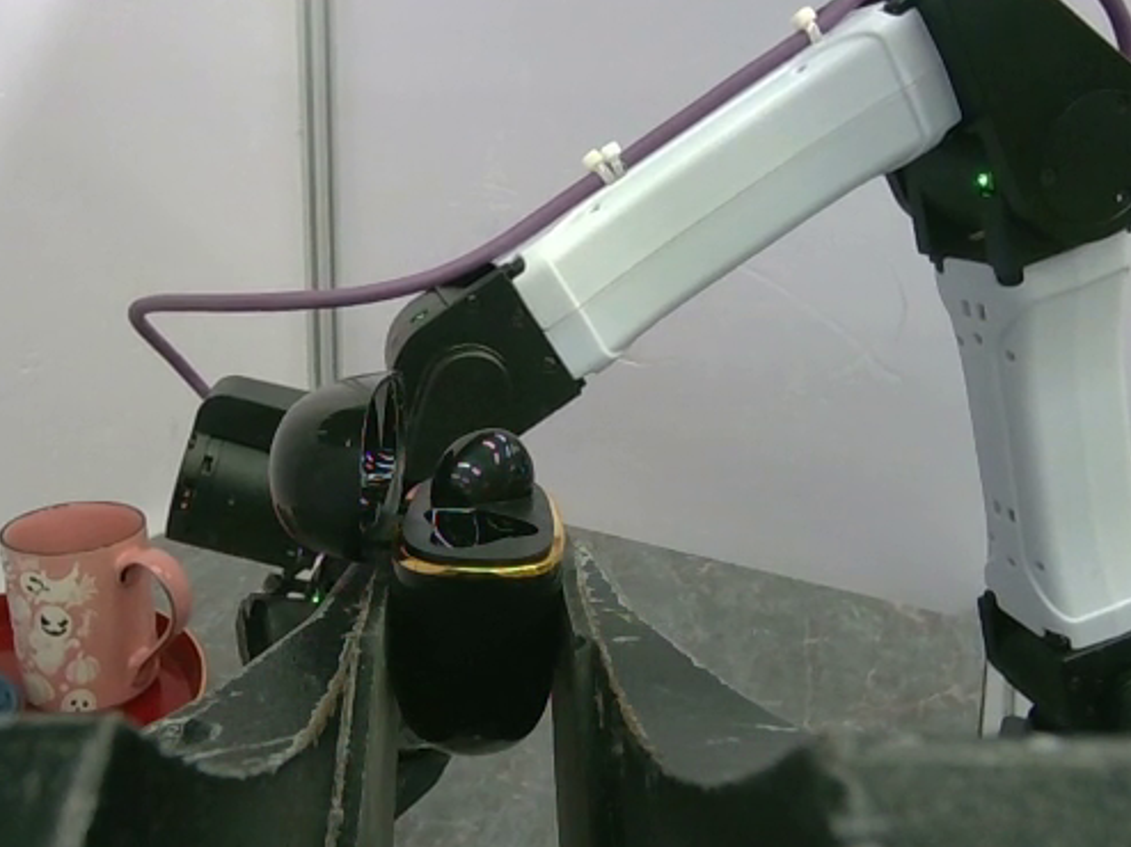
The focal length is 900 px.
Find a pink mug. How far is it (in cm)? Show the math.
Position in the image: (81, 596)
Edges: (11, 617), (190, 593)
Size in pixels = √((190 − 11)² + (617 − 593)²) = 181 px
True size ≈ 11.3 cm
Distance = focal length × true size ÷ size in pixels = 900 × 11.3 ÷ 181 = 56.2 cm
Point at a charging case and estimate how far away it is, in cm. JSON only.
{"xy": [477, 651], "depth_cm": 12.2}
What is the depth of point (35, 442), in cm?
77.0
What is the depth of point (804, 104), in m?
0.331
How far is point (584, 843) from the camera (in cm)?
9.4
